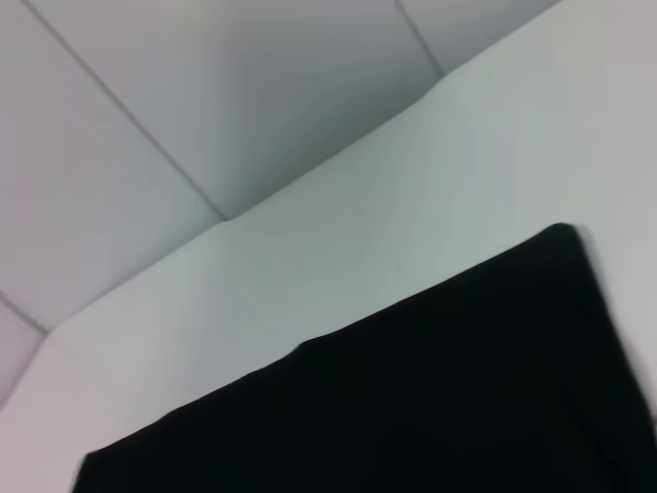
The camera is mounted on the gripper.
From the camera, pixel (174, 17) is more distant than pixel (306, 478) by 344mm.
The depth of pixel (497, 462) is 337mm.
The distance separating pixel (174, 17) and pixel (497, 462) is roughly 650mm.
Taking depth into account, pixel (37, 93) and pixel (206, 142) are 226mm apart.
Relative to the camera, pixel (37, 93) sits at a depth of 832mm.
